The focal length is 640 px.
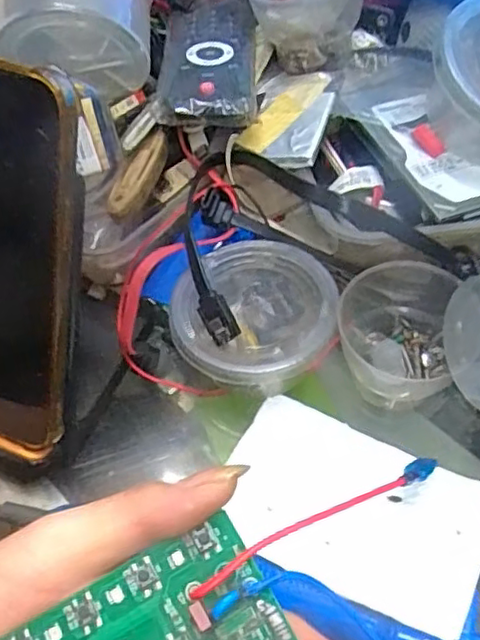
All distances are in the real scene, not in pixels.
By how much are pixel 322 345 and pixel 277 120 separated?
0.429 ft

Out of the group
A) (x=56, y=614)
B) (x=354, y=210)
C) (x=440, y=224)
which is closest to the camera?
(x=56, y=614)

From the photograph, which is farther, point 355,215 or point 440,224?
point 355,215

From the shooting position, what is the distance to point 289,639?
19.4 centimetres

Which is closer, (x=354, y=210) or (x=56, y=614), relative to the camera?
(x=56, y=614)

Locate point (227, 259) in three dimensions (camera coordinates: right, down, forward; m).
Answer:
(-0.006, -0.031, 0.324)

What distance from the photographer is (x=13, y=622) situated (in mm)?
198

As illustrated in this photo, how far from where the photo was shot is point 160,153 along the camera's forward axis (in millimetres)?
340

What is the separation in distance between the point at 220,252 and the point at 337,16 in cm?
14.0

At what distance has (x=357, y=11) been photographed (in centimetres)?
34.3

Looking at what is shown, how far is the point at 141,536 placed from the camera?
0.674ft

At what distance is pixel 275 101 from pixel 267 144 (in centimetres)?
2.9

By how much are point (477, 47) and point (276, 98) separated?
0.347ft

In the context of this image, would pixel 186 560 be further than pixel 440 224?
No

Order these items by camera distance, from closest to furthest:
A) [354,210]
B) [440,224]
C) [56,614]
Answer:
[56,614] → [440,224] → [354,210]

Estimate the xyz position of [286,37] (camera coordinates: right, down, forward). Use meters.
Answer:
(0.025, -0.154, 0.350)

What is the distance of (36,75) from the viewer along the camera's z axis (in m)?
0.22

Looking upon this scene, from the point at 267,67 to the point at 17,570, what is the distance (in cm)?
29.5

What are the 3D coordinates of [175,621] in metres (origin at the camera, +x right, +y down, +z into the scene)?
(-0.020, 0.095, 0.199)

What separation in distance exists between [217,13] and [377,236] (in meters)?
0.18

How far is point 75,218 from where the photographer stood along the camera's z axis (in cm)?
24.9

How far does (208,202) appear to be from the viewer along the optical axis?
32.5cm

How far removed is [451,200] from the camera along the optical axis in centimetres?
29.8
